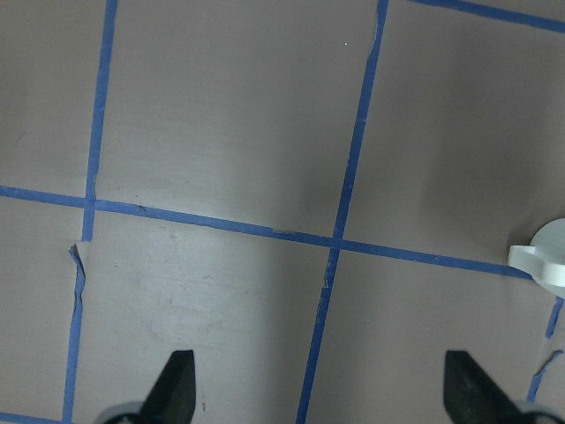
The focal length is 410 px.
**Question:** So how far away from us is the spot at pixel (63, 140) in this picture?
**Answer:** roughly 37.9 centimeters

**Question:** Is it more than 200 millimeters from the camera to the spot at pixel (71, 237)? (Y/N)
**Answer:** Y

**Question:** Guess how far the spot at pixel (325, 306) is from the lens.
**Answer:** roughly 41.3 centimeters

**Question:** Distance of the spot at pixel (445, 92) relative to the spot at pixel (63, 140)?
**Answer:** roughly 35.9 centimeters

